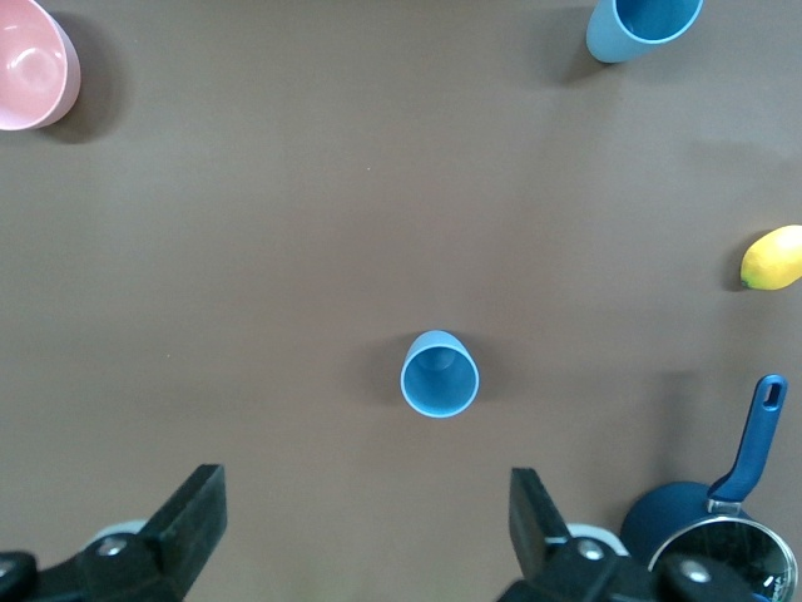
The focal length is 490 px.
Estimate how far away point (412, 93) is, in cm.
53.2
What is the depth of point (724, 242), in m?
0.56
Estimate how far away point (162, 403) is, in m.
0.61
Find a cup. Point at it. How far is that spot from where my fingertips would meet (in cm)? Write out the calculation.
Where the fingertips would meet: at (372, 479), depth ≈ 16.4 cm
Cup: at (617, 28), depth ≈ 45.3 cm
Ahead = object depth - fingertip depth = 45.3 - 16.4 = 28.9 cm
Right of the fingertips ≈ 21.2 cm
Down from the fingertips ≈ -31.9 cm
Straight-line distance = √(ahead² + right² + down²) = √(28.9² + 21.2² + (-31.9)²) = 48.0 cm
